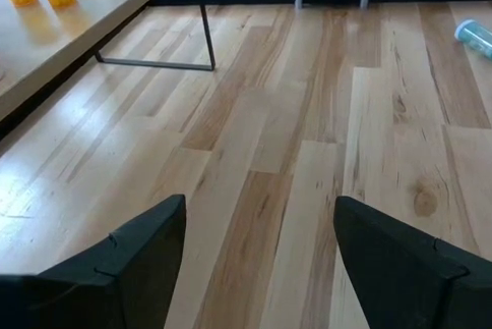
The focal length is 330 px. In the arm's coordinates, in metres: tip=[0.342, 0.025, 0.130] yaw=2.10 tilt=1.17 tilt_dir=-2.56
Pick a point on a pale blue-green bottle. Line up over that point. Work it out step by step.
Pale blue-green bottle: pixel (473, 34)
Spot straight below the gripper: below the picture
Error right in the picture ≈ 0.273 m
Error up in the picture ≈ 0.334 m
Picture right, in the arm's axes = (cos(yaw), sin(yaw)) = (cos(2.10), sin(2.10)) = (-0.505, 0.863)
Picture up, in the arm's axes = (-sin(yaw), cos(yaw)) = (-0.863, -0.505)
Move = error right × picture right + error up × picture up = 0.273 × (-0.505, 0.863) + 0.334 × (-0.863, -0.505) = (-0.426, 0.067) m
Target = tip + move = (0.342, 0.025) + (-0.426, 0.067) = (-0.084, 0.092) m
Length of the move = √((-0.426)² + 0.067²) = 0.431 m
Lined up to begin with (within 0.02 m)? 0.431 ≥ 0.02, so no
